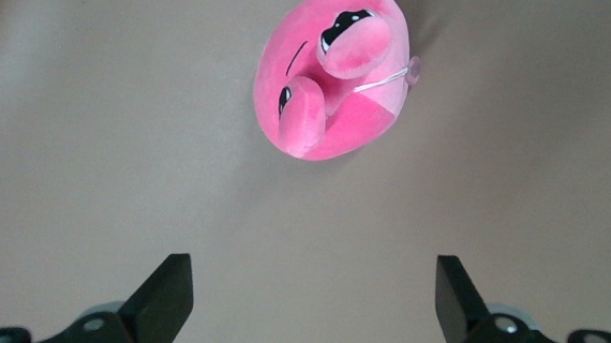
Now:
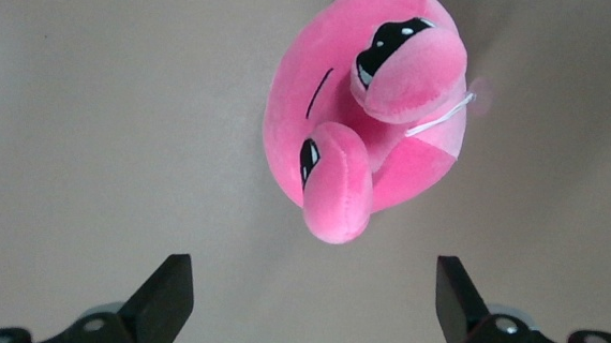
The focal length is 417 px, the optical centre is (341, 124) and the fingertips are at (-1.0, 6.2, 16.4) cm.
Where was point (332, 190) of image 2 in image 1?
[296, 115]
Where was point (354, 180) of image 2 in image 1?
[311, 110]
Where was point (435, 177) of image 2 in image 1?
[378, 128]
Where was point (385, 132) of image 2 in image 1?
[339, 87]
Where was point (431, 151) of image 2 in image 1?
[372, 105]
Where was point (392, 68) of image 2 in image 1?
[342, 40]
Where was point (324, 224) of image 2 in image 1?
[289, 138]
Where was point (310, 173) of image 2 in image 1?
[284, 106]
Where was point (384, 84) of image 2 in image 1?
[336, 50]
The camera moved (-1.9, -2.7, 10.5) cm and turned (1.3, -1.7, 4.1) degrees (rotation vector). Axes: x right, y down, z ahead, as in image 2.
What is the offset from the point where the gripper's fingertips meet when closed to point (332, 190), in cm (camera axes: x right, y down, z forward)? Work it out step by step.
In image 1: (296, 115)
Lens distortion: small
Corrected for the turn = (296, 115) rotated by (-1.3, 1.7, -4.1) degrees = (308, 127)
Shift in y = 127 - 190 = -63 px
Pixels from centre = 127 - 124 = 3 px
Depth = (focal length * move down - pixels from centre * move ahead) / shift = (417 * (-2.7) - 3 * 10.5) / (-63) = (-1125.9 - 31.5) / (-63) = -1157.4 / (-63) = 18.4 cm
Right of the camera = (x - centre x) * depth / focal length = (332 - 341) * 18.4 / 417 = -0.4 cm
Down from the camera = (y - centre y) * depth / focal length = (190 - 124) * 18.4 / 417 = 2.9 cm
Offset = (right, down, depth) - fingertips = (-0.4, 2.9, 18.4) - (-1.0, 6.2, 16.4) = (0.6, -3.3, 2.0) cm
Would closing now pinch that exact spot? no
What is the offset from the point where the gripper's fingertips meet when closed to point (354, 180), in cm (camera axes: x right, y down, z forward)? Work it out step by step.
In image 1: (311, 110)
Lens distortion: small
Corrected for the turn = (311, 110) rotated by (-1.3, 1.7, -4.1) degrees = (323, 121)
Shift in y = 121 - 180 = -59 px
Pixels from centre = 121 - 124 = -3 px
Depth = (focal length * move down - pixels from centre * move ahead) / shift = (417 * (-2.7) - (-3) * 10.5) / (-59) = (-1125.9 - (-31.5)) / (-59) = -1094.4 / (-59) = 18.5 cm
Right of the camera = (x - centre x) * depth / focal length = (354 - 341) * 18.5 / 417 = 0.6 cm
Down from the camera = (y - centre y) * depth / focal length = (180 - 124) * 18.5 / 417 = 2.5 cm
Offset = (right, down, depth) - fingertips = (0.6, 2.5, 18.5) - (-1.0, 6.2, 16.4) = (1.6, -3.7, 2.1) cm
Would closing now pinch that exact spot? no
